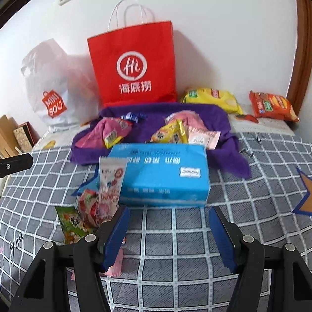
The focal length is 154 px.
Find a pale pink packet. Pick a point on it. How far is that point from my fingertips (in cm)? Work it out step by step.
Where the fingertips would meet: pixel (170, 211), depth ~ 12.9 cm
Pale pink packet: pixel (203, 137), depth ~ 29.3 cm
Forward = object depth - fingertip depth = 29.3 - 12.9 = 16.4 cm
Right of the fingertips ~ 6.7 cm
Down from the fingertips ~ -10.0 cm
Distance = sqrt(forward**2 + right**2 + down**2) = sqrt(16.4**2 + 6.7**2 + (-10.0)**2) = 20.3 cm
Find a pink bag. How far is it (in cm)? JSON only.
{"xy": [97, 134], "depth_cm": 27.5}
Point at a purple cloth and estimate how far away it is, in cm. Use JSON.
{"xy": [218, 117], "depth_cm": 35.1}
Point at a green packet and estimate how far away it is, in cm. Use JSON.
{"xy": [69, 223], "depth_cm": 15.8}
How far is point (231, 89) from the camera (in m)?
0.459
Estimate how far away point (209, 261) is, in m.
0.165
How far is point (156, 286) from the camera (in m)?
0.142
